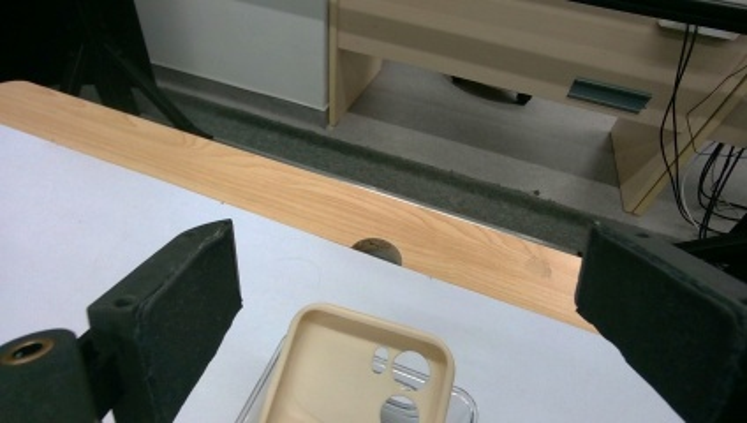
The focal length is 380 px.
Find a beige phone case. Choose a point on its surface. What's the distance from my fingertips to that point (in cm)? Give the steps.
Where the fingertips would meet: pixel (402, 233), depth ≈ 11.2 cm
Beige phone case: pixel (328, 390), depth ≈ 18.1 cm
Forward = object depth − fingertip depth = 18.1 − 11.2 = 6.9 cm
Right of the fingertips ≈ -3.0 cm
Down from the fingertips ≈ 7.9 cm
Distance = √(forward² + right² + down²) = √(6.9² + (-3.0)² + 7.9²) = 10.9 cm
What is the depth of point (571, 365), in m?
0.271
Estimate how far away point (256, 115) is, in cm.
163.5
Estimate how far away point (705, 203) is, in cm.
137.1
